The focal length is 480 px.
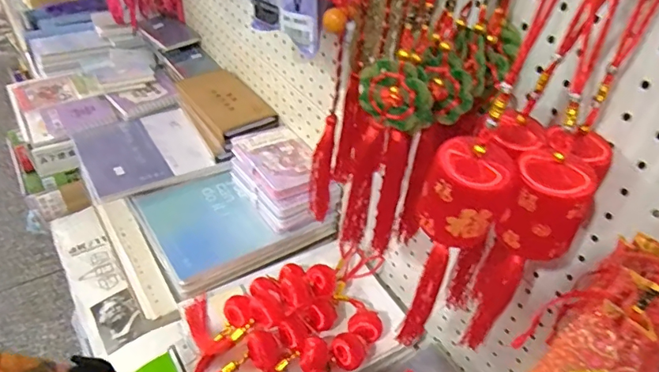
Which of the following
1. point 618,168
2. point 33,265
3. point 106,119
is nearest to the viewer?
point 618,168

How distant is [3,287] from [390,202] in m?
1.584

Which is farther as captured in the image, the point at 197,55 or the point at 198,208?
the point at 197,55

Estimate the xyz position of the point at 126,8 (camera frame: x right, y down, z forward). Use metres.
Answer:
(-0.420, -0.366, 0.999)

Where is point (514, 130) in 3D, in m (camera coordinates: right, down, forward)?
(0.126, -0.037, 0.329)

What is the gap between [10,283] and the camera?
155.4 cm

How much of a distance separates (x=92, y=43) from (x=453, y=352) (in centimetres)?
93.6

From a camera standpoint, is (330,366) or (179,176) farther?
(179,176)

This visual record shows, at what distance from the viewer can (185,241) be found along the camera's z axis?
682 millimetres

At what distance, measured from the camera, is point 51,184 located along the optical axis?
1.113 m

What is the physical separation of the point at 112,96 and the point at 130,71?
7.8cm

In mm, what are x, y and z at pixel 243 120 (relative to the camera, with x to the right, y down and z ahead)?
(-140, -107, 793)

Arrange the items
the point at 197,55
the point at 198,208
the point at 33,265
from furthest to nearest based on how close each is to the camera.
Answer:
the point at 33,265 > the point at 197,55 > the point at 198,208

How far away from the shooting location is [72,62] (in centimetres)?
100.5

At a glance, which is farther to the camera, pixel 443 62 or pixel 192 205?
pixel 192 205

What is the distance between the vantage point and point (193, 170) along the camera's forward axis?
0.779 metres

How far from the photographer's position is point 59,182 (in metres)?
1.108

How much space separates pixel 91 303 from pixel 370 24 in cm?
74.3

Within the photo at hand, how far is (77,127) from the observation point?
2.770ft

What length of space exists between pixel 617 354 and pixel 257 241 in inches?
21.27

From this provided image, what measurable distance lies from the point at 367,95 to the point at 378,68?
2.2 centimetres

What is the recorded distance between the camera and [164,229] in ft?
2.304

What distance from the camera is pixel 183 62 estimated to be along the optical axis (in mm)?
971
